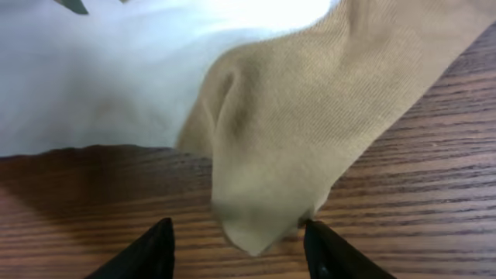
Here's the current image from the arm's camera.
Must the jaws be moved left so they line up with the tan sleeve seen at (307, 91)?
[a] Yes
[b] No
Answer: [b] No
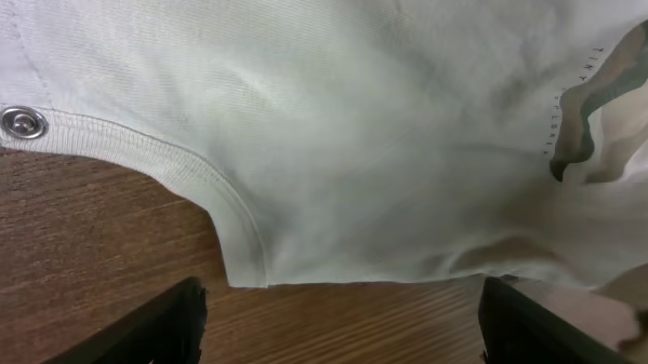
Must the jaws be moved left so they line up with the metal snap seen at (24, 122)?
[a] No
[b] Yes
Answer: [b] Yes
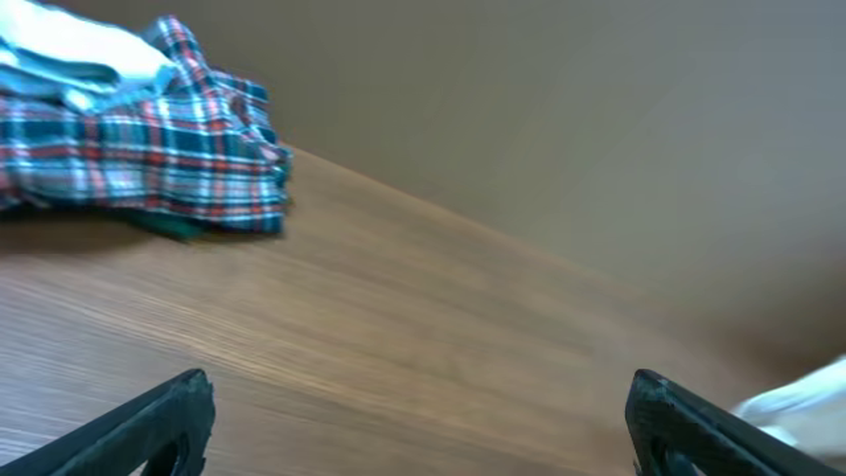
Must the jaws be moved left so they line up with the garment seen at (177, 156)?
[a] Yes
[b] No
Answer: [a] Yes
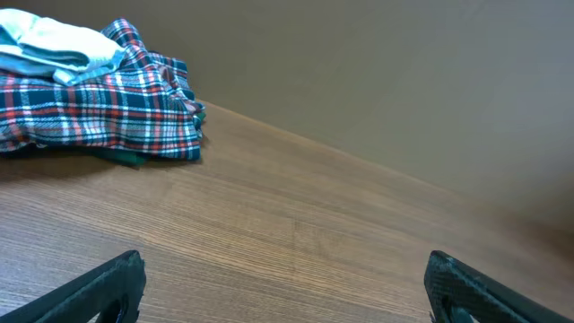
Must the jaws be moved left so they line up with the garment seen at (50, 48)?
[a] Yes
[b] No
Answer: [a] Yes
